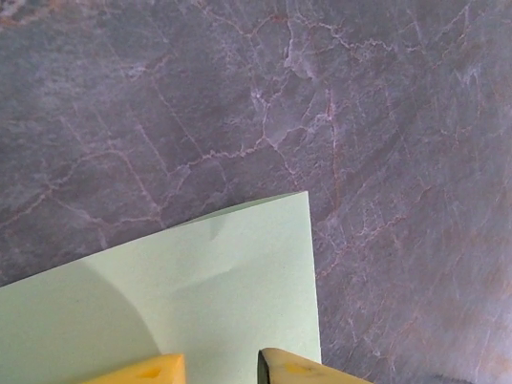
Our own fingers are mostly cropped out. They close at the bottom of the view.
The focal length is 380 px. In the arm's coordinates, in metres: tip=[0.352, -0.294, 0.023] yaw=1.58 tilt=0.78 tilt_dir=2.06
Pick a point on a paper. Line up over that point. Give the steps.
Paper: pixel (216, 288)
Going straight down, the gripper lands at: (204, 360)
Error right in the picture: about 0.004 m
Error up in the picture: about 0.019 m
Picture right, in the arm's axes = (cos(yaw), sin(yaw)) = (cos(1.58), sin(1.58)) = (-0.009, 1.000)
Picture up, in the arm's axes = (-sin(yaw), cos(yaw)) = (-1.000, -0.009)
Move = error right * picture right + error up * picture up = 0.004 * (-0.009, 1.000) + 0.019 * (-1.000, -0.009) = (-0.019, 0.004) m
New position = tip + move = (0.352, -0.294) + (-0.019, 0.004) = (0.333, -0.290) m
Distance to move = sqrt((-0.019)^2 + 0.004^2) = 0.019 m
Already lined up (within 0.02 m)? 0.019 < 0.02, so yes
